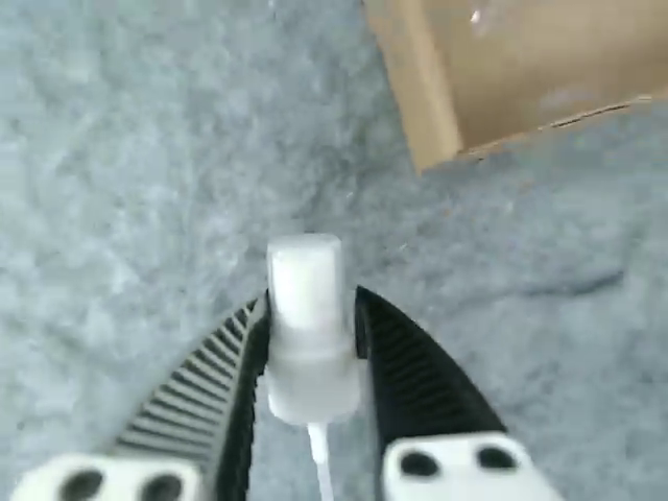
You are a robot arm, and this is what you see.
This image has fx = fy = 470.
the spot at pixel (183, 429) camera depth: 8.7 cm
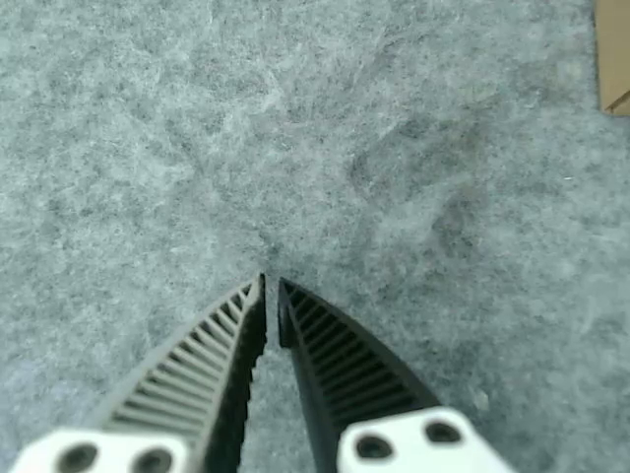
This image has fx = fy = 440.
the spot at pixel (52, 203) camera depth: 14.9 cm
